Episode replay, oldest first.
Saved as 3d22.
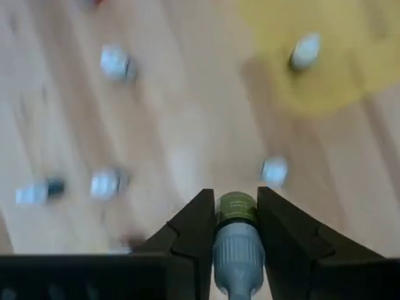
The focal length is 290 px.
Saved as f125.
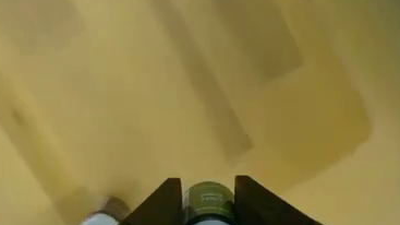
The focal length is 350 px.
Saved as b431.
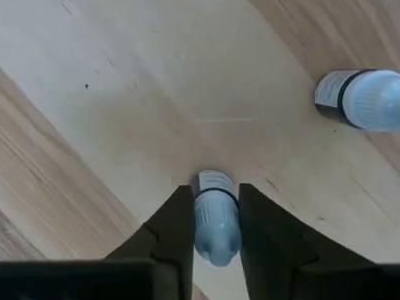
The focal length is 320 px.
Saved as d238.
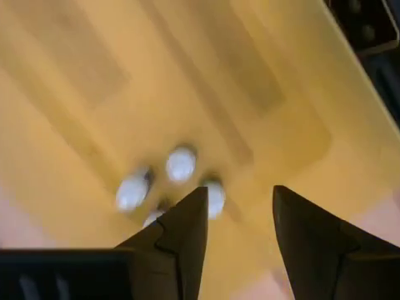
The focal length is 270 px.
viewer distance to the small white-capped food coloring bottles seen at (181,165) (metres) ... 0.165
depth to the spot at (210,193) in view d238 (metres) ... 0.172
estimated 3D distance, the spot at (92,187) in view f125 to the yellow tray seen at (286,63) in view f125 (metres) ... 0.120
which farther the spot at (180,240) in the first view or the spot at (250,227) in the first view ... spot at (250,227) in the first view
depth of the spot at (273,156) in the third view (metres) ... 0.130
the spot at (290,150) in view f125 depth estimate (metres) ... 0.186
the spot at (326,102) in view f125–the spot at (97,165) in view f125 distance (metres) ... 0.123
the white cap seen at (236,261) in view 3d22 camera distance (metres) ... 0.078
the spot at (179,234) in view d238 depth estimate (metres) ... 0.068
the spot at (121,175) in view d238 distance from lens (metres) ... 0.208
